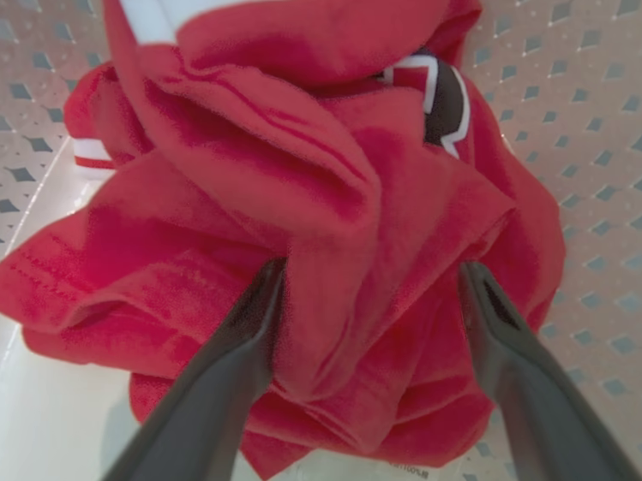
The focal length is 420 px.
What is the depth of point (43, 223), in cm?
15.1
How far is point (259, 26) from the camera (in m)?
0.089
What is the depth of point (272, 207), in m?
0.090
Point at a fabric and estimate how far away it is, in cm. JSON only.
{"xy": [295, 140], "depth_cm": 8.7}
